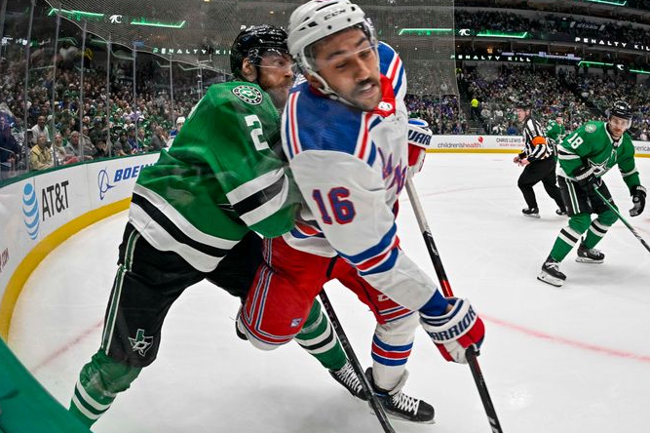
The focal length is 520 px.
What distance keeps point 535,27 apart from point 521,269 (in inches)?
1082

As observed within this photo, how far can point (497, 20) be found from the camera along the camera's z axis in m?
26.7

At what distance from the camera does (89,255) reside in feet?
8.84

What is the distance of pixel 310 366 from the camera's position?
2095 millimetres

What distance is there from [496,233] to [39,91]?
3.72 meters

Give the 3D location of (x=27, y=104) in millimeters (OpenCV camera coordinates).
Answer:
(-1223, -461, 2174)

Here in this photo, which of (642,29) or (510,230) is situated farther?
(642,29)

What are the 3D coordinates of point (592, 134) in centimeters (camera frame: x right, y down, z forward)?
(183, -56, 344)

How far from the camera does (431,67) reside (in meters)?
8.40

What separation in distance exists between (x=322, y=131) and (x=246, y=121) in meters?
0.18

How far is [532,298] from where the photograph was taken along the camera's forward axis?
300 centimetres

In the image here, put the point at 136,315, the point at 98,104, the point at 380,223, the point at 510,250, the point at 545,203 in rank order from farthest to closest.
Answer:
the point at 545,203 > the point at 510,250 > the point at 98,104 > the point at 136,315 > the point at 380,223

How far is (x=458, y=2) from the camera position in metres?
27.6

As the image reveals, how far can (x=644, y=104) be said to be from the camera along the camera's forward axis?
80.0 ft

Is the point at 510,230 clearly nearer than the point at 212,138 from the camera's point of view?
No

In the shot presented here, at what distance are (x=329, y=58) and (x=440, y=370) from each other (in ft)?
4.84

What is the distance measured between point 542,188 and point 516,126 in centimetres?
776

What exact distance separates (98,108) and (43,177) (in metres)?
0.85

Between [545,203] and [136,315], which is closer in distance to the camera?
[136,315]

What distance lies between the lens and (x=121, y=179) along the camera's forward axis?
10.8 ft

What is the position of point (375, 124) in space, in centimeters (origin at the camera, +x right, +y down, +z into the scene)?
(12, -21, 117)

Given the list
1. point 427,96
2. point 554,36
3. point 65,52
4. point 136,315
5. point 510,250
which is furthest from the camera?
point 554,36

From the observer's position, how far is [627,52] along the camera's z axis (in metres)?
27.4
